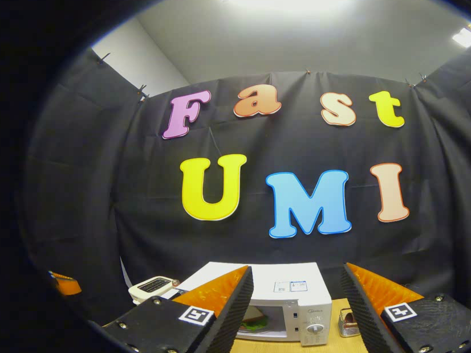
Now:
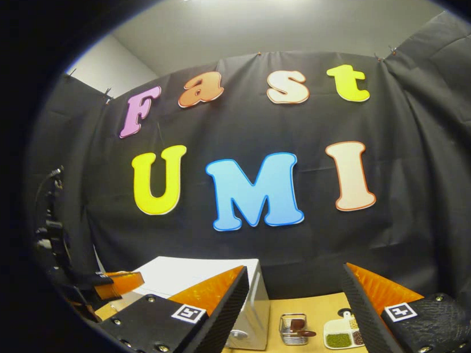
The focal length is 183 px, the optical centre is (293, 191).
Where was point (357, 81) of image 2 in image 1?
[394, 107]
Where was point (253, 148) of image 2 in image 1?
[310, 164]
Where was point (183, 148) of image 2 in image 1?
[243, 157]
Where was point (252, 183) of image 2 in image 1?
[309, 196]
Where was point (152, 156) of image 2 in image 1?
[206, 161]
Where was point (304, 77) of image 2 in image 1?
[351, 101]
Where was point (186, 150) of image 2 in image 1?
[246, 159]
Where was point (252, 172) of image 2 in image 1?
[309, 186]
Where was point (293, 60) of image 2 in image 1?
[340, 82]
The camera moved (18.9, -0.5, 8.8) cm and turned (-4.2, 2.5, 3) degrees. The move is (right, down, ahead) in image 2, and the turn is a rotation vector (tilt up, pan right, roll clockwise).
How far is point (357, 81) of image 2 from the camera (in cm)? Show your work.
In image 1: (394, 107)
Lens distortion: too large to triangulate
Estimated depth ≈ 73.6 cm
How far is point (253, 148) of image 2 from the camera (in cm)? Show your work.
In image 1: (310, 164)
Lens distortion: too large to triangulate
Estimated depth ≈ 68.5 cm
